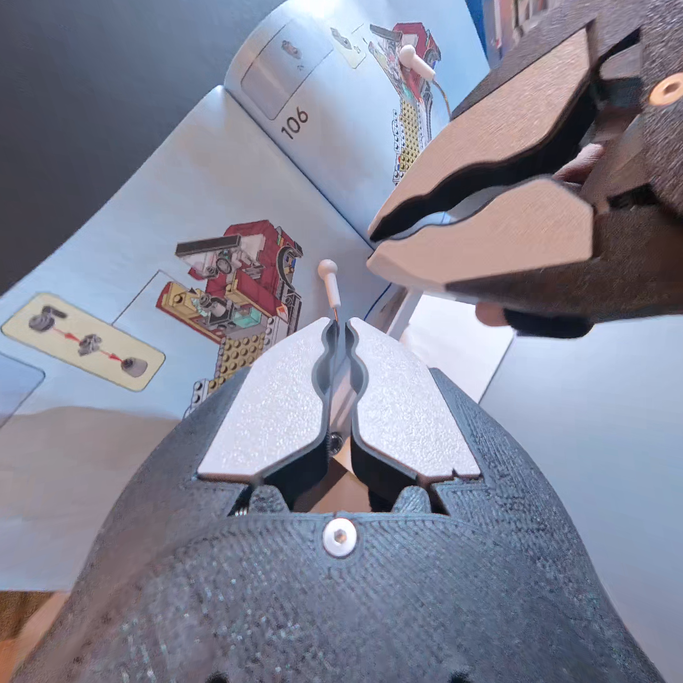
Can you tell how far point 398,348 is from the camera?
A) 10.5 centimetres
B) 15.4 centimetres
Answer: A
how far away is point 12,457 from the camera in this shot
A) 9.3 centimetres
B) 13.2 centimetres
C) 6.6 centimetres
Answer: A
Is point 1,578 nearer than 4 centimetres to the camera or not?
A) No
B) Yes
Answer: A
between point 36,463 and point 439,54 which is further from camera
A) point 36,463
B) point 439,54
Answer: B
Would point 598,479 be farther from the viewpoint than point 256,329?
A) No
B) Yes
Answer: B
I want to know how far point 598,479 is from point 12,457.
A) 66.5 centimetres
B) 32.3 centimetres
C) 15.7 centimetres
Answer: B
